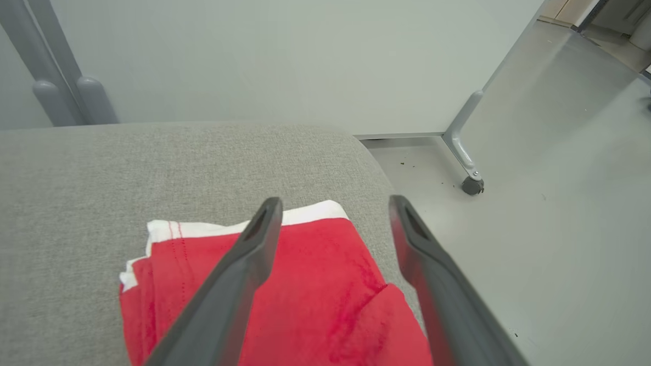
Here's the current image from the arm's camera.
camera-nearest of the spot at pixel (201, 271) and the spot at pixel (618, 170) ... The spot at pixel (201, 271)
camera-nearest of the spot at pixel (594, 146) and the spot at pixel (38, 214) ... The spot at pixel (38, 214)
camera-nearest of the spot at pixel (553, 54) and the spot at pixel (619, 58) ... The spot at pixel (553, 54)
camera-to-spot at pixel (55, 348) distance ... 0.133 metres
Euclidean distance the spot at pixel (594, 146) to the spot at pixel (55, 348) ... 1.715 metres
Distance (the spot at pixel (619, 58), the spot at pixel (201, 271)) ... 3.620 metres
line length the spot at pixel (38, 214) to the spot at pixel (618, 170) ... 1.676 metres
